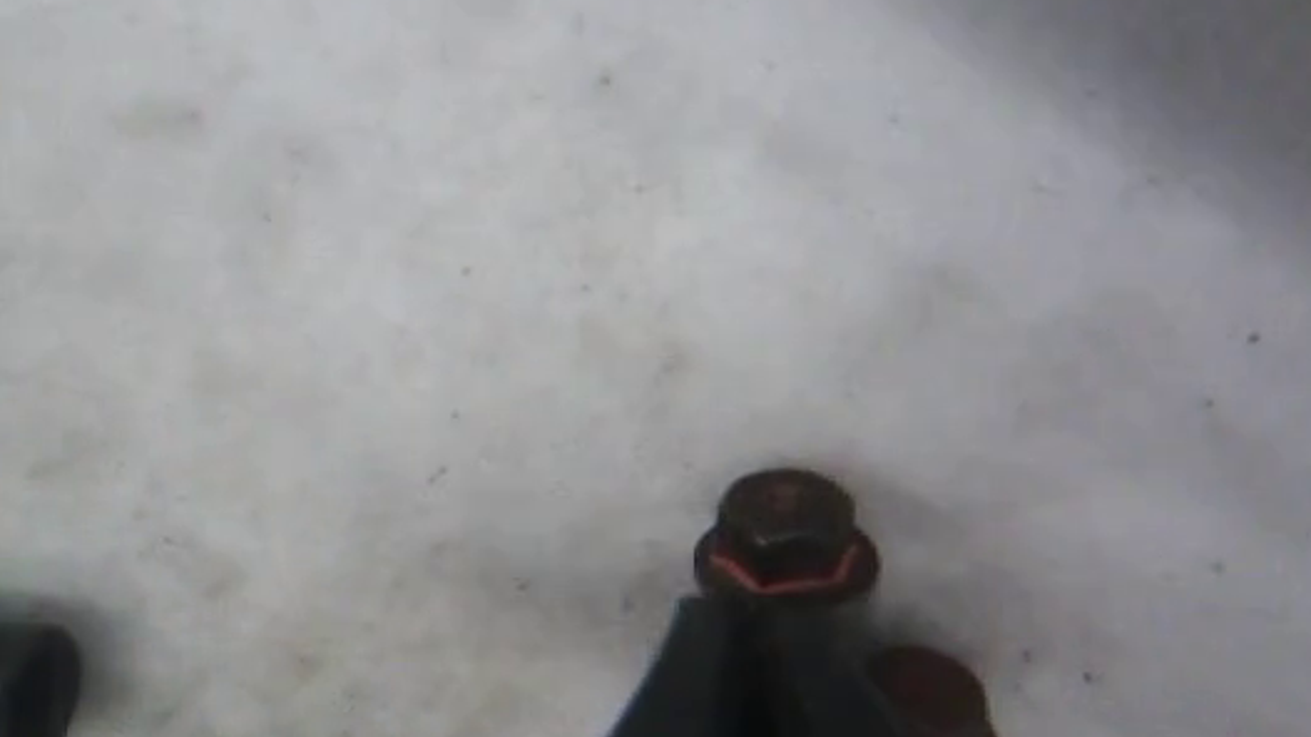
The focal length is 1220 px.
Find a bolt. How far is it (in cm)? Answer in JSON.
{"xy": [787, 536], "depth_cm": 13.5}
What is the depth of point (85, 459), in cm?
14.6
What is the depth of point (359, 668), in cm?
15.5
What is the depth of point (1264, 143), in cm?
13.1
